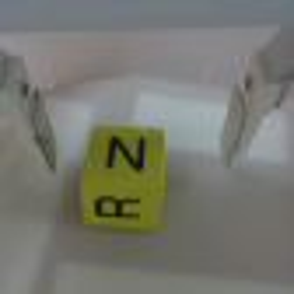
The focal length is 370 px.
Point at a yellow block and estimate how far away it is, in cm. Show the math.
Pixel: (127, 176)
Edge pixels: (122, 127), (122, 225)
Size in pixels = 225 - 127 = 98 px
Real size: about 4.4 cm
Distance = focal length * real size / size in pixels = 370 * 4.4 / 98 = 16.6 cm
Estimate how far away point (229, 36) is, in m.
0.240
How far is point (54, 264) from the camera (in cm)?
15.9
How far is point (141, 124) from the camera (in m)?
0.224
